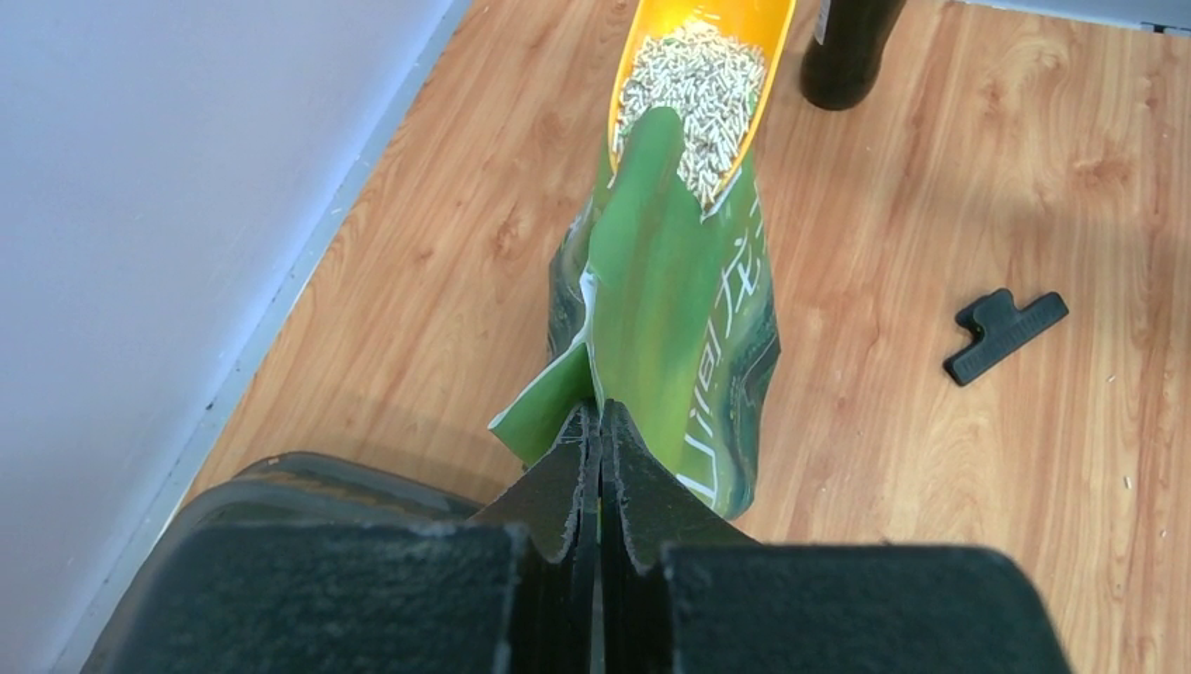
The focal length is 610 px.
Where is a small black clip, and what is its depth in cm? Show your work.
Pixel: (1003, 326)
Edges: (979, 299), (1014, 350)
Size in pixels = sqrt((1014 - 979)^2 + (350 - 299)^2) = 62 px
Real size ≈ 4.4 cm
Distance = focal length * real size / size in pixels = 610 * 4.4 / 62 = 43.3 cm
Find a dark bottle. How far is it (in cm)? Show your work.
Pixel: (857, 41)
Edges: (812, 38), (880, 59)
Size in pixels = sqrt((880 - 812)^2 + (59 - 38)^2) = 71 px
Real size ≈ 5.8 cm
Distance = focal length * real size / size in pixels = 610 * 5.8 / 71 = 49.8 cm
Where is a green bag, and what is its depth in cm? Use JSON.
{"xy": [663, 322], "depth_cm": 19.4}
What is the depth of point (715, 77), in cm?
23.6
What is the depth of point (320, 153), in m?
0.543
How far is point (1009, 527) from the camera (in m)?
0.396
